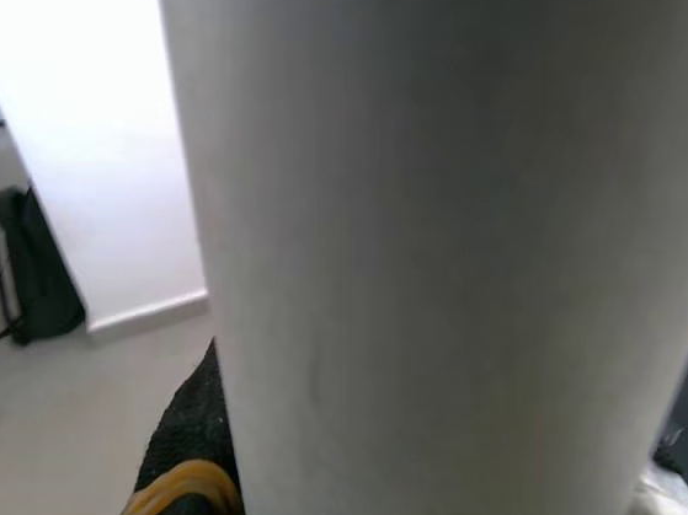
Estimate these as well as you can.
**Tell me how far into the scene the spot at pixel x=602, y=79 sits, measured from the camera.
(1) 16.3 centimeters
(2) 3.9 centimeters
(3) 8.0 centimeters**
(2)

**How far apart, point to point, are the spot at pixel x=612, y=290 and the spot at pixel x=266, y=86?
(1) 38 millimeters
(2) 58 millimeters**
(1)

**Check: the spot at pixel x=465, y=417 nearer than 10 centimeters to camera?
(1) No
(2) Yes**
(2)

